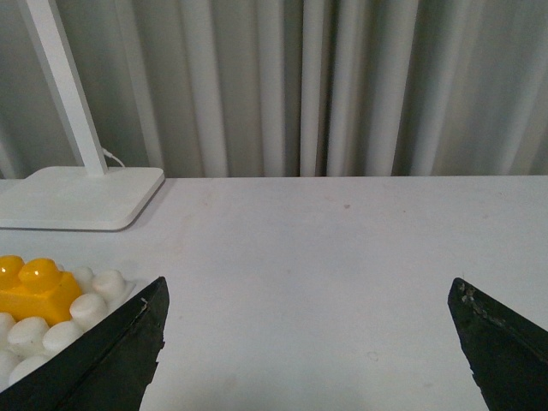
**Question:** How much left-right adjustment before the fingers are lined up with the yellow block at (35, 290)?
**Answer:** Left: 7.6 inches

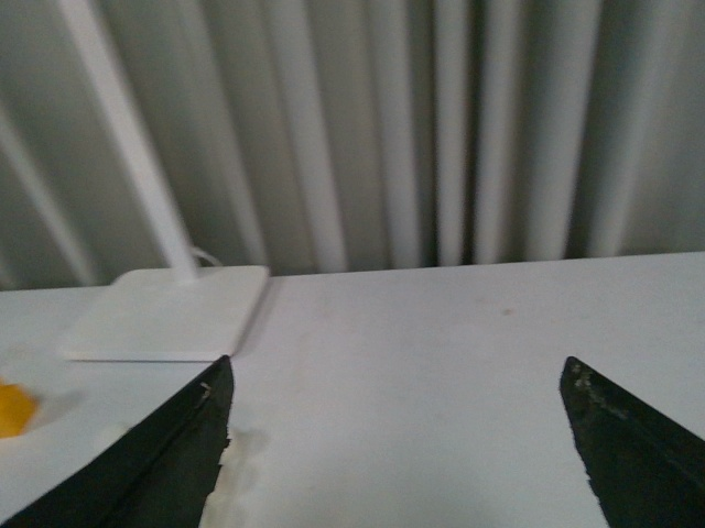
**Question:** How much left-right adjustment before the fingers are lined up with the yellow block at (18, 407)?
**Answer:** Left: 12.4 inches

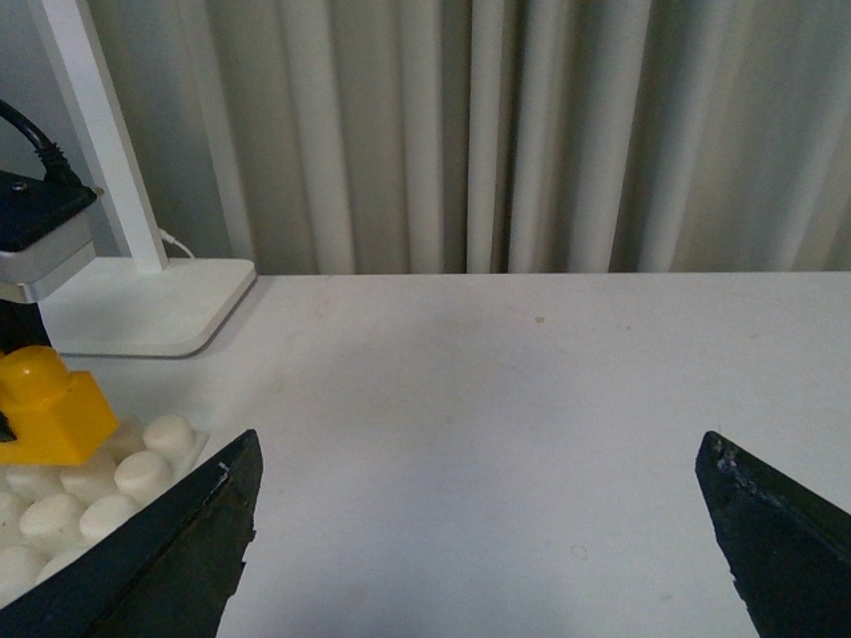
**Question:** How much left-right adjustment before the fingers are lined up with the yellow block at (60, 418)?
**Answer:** Left: 6.7 inches

